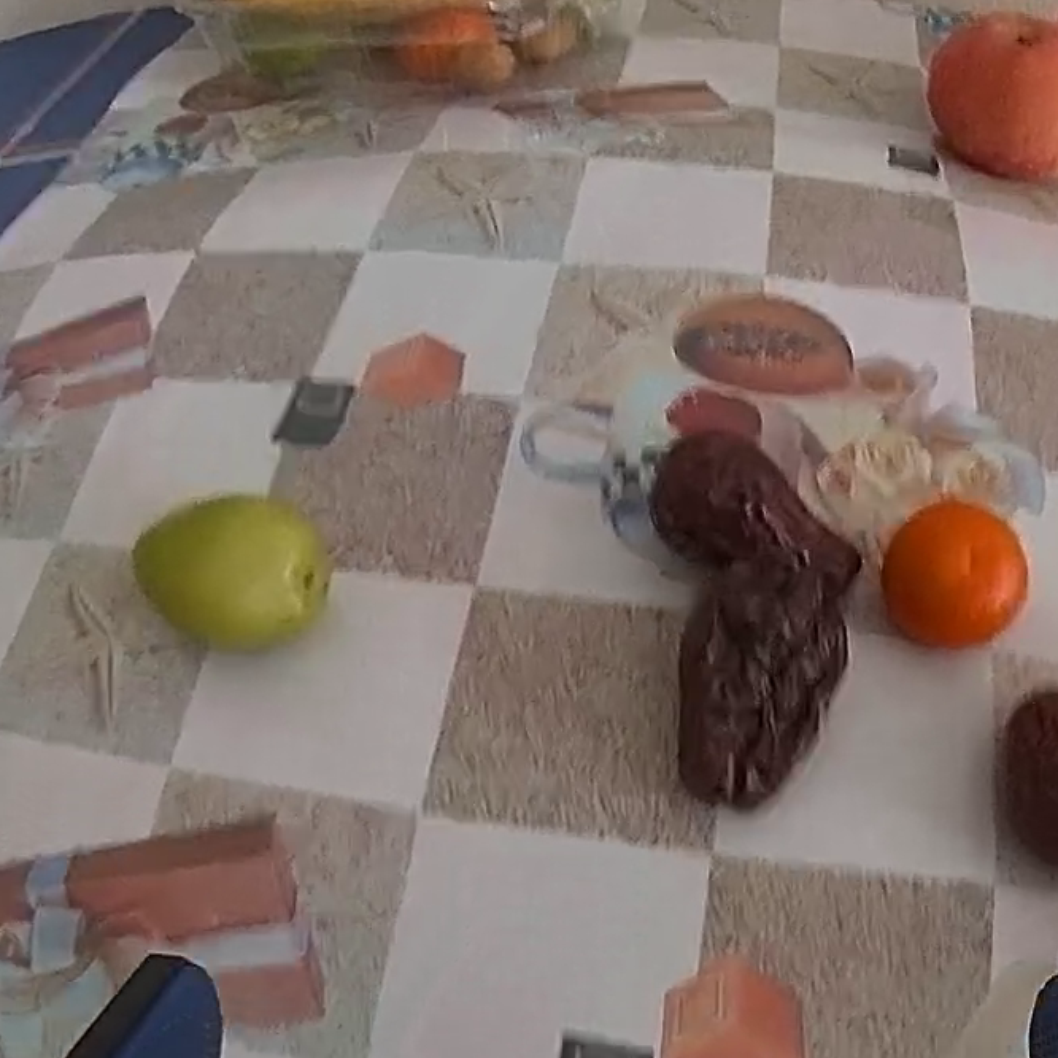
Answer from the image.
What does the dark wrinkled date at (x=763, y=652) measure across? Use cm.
About 3.4 cm across.
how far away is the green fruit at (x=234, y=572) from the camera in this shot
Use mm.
About 204 mm.
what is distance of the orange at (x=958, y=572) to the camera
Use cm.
Approximately 20.6 cm.
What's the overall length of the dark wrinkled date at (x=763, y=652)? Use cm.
I'd put the dark wrinkled date at (x=763, y=652) at 5.1 cm.
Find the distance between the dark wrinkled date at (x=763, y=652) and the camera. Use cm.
19.7 cm, roughly.
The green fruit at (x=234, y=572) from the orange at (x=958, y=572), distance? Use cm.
About 16.0 cm.
